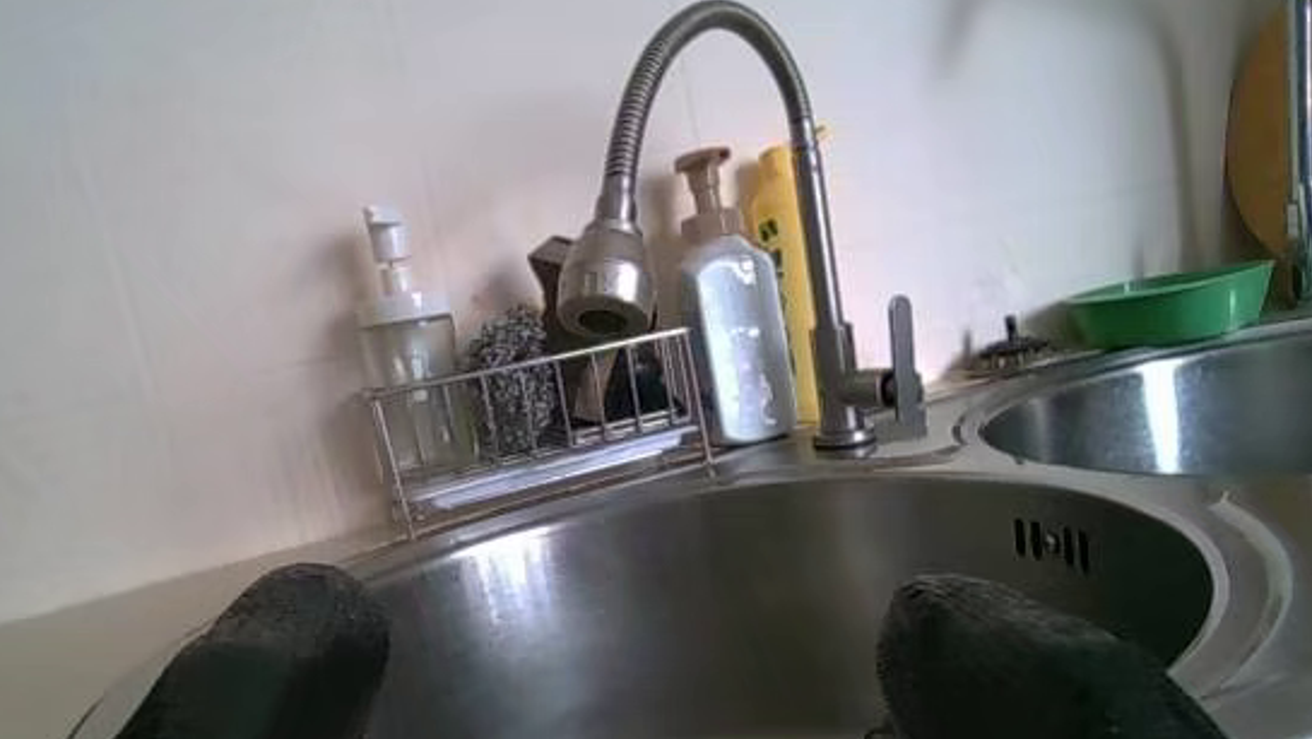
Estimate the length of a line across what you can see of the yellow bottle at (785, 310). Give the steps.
True size ≈ 17.8 cm
Edges: (763, 152), (802, 421)
Apparent size = √((802 - 763)² + (421 - 152)²) = 272 px
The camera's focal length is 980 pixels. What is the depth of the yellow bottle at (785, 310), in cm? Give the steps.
Distance from the camera = focal length · true size / apparent size = 980 · 17.8 / 272 = 64.1 cm
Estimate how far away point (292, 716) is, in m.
0.075
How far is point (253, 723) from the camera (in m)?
0.070
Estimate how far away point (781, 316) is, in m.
0.608
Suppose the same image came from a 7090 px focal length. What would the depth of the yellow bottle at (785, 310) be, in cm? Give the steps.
Distance from the camera = focal length · true size / apparent size = 7090 · 17.8 / 272 = 464.0 cm
